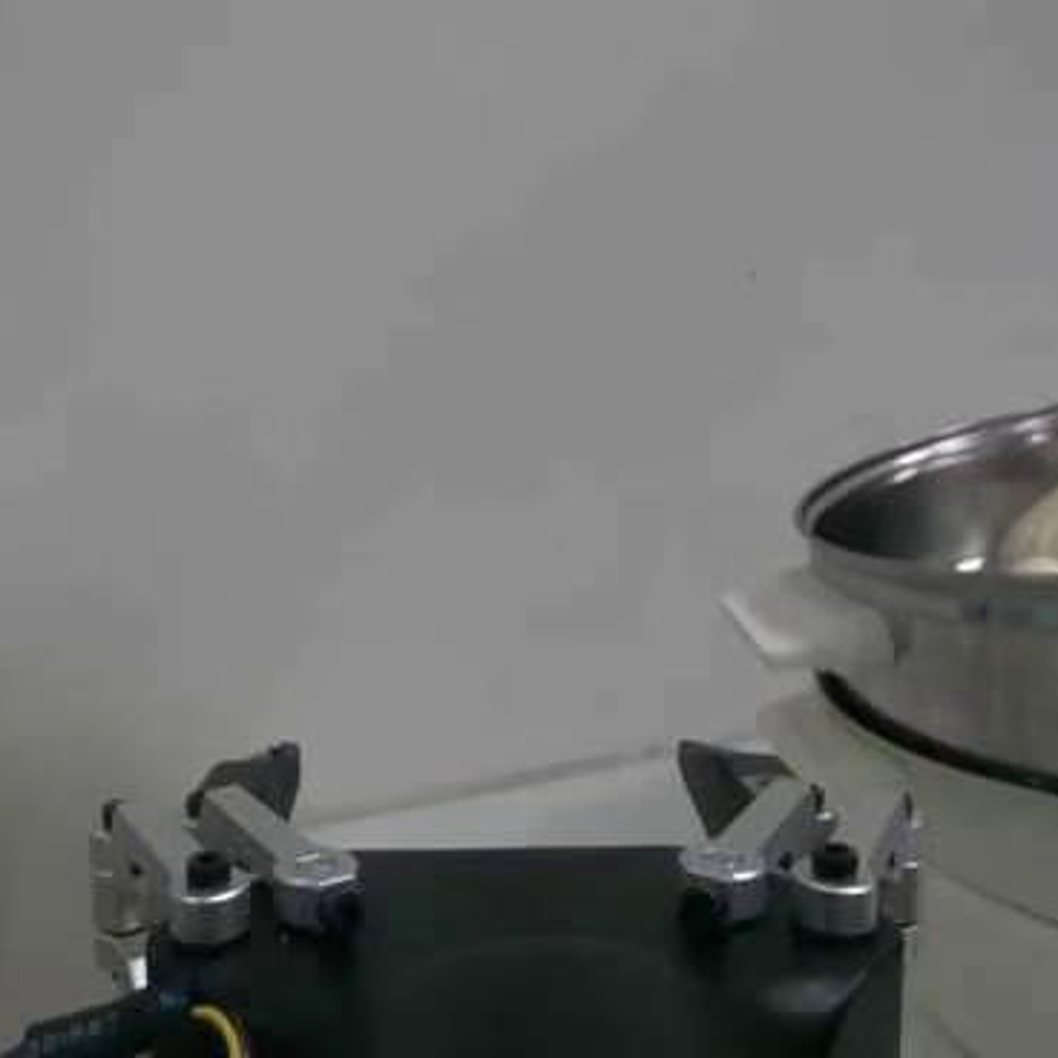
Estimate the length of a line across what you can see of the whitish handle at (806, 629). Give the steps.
True span ≈ 4.3 cm
Endpoints: (756, 651), (864, 604)
Span in the image = √((864 - 756)² + (651 - 604)²) = 118 px
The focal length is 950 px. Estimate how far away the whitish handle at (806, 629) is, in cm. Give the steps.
Depth = focal length × true span / span in the image = 950 × 4.3 / 118 = 34.6 cm
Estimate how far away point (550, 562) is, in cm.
69.3
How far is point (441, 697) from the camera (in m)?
0.724
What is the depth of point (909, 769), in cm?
34.7
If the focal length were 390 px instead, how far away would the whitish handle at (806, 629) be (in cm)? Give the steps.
Depth = focal length × true span / span in the image = 390 × 4.3 / 118 = 14.2 cm
